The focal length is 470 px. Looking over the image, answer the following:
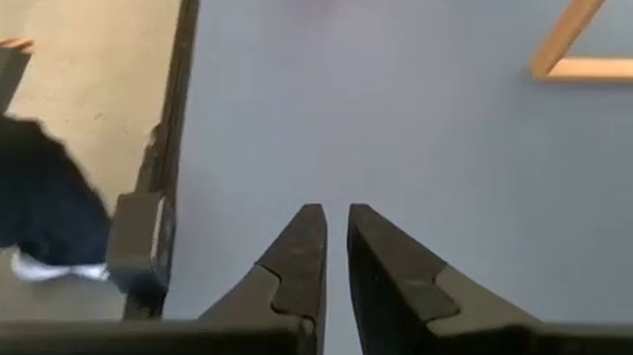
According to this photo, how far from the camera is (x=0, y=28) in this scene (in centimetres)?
140.9

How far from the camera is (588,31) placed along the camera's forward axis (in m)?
0.458

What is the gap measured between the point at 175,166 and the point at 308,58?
0.150m

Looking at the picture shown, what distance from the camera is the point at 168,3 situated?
5.085ft

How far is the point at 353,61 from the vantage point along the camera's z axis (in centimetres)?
40.2

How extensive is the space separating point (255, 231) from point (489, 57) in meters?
0.267

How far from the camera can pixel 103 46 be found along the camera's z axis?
1.420 metres

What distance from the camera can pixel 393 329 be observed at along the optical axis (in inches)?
3.04

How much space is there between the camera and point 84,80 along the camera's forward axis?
134.7cm

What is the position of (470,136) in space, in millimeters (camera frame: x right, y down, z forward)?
(121, -33, 376)

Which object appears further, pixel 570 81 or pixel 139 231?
pixel 570 81

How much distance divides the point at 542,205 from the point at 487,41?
168 millimetres

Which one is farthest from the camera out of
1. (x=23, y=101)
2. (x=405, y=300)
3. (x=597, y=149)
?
(x=23, y=101)

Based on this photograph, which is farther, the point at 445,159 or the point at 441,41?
the point at 441,41

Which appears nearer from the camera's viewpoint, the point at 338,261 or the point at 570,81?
the point at 338,261

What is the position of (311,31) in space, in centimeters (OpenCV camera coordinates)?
(-0.5, -13.2, 41.4)

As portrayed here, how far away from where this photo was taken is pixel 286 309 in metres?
0.062

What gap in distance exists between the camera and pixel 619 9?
0.481 m

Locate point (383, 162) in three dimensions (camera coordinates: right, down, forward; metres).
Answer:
(0.049, -0.012, 0.354)

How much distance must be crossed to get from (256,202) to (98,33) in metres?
1.388

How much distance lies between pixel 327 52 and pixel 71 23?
138.3cm

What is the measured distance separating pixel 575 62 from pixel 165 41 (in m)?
1.305

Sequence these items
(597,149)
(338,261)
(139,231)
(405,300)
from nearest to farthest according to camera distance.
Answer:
(405,300), (139,231), (338,261), (597,149)
